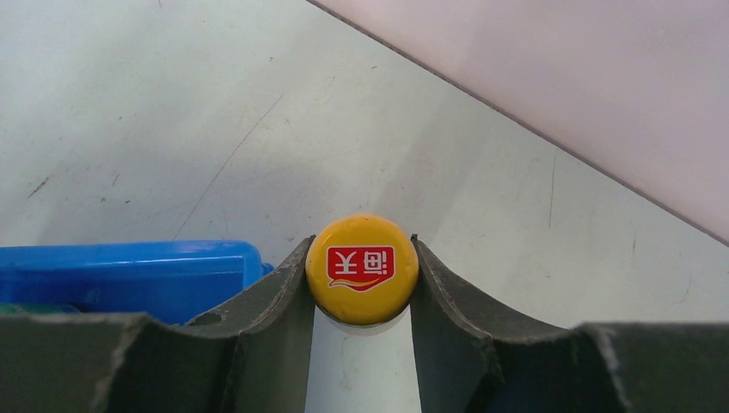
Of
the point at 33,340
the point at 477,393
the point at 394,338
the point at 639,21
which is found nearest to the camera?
the point at 33,340

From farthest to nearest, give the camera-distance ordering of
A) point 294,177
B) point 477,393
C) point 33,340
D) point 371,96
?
1. point 371,96
2. point 294,177
3. point 477,393
4. point 33,340

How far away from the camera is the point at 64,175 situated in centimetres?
29.3

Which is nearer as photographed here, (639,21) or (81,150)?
(639,21)

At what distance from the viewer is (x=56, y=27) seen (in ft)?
1.062

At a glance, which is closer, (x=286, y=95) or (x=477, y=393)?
(x=477, y=393)

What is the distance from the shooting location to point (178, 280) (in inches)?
10.83

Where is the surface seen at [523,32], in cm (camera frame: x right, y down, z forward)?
(11.3, -12.6, 26.6)

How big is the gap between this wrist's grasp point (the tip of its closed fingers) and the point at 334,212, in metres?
0.158

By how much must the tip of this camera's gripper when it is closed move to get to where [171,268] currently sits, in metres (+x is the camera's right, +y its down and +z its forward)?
(-0.118, 0.021, 0.075)

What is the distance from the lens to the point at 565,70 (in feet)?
0.899

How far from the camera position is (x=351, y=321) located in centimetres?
10.5

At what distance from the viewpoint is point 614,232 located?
322mm

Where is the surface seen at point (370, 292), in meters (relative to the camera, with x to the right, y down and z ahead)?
(0.001, 0.024, 0.105)

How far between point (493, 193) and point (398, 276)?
23.9 cm

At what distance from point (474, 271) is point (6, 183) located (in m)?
0.377

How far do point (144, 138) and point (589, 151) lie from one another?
38.5cm

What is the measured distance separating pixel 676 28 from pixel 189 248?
1.000 ft

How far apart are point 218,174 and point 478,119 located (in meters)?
0.232

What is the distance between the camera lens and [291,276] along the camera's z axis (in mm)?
101

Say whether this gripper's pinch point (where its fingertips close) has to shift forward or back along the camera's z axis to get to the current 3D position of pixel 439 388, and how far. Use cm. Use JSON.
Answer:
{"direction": "back", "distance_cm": 6.5}

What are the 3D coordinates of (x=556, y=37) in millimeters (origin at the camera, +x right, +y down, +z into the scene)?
(132, -118, 256)

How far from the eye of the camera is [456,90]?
1.123 feet

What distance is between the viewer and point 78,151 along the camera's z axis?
0.979 ft

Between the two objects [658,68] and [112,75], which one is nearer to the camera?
[658,68]

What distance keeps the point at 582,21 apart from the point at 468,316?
0.246 metres

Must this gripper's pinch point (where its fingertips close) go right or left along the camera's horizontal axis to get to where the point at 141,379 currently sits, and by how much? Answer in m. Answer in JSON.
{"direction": "left", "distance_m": 0.018}
